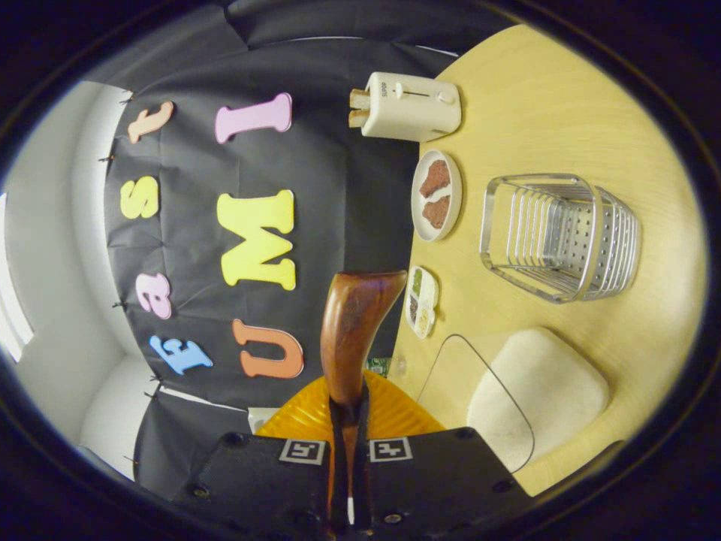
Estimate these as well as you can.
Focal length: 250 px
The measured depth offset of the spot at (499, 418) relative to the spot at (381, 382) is 0.119 m.
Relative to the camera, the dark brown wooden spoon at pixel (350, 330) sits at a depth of 0.083 m.
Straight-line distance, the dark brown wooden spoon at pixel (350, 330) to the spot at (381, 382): 0.053 m.
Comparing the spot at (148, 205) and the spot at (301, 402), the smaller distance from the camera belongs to the spot at (301, 402).
